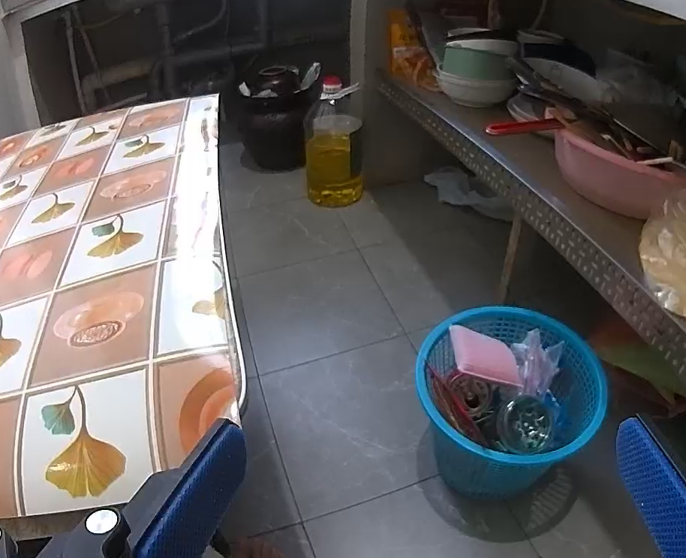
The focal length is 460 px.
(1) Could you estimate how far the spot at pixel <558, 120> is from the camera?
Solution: about 0.546 m
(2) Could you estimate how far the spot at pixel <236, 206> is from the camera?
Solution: about 1.280 m
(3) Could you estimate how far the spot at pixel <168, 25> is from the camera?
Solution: about 1.310 m
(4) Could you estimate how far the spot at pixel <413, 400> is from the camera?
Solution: about 0.762 m
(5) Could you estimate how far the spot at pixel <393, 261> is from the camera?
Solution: about 1.053 m
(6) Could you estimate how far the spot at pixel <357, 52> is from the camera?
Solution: about 1.085 m
